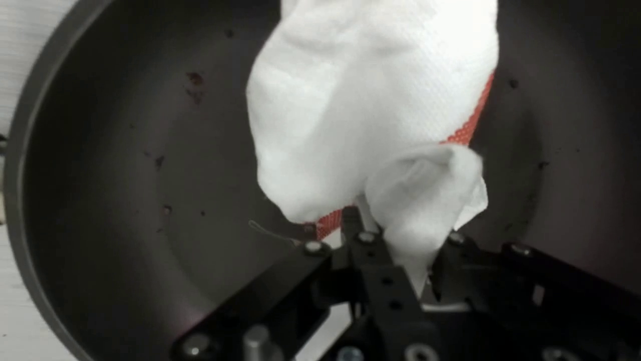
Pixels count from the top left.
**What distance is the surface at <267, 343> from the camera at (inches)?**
3.3 inches.

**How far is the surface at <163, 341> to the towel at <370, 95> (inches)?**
7.8 inches.

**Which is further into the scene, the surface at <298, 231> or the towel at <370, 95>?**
The surface at <298, 231>.

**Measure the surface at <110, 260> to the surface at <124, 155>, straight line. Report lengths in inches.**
2.4 inches.

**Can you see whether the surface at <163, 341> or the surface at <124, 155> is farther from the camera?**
The surface at <163, 341>.

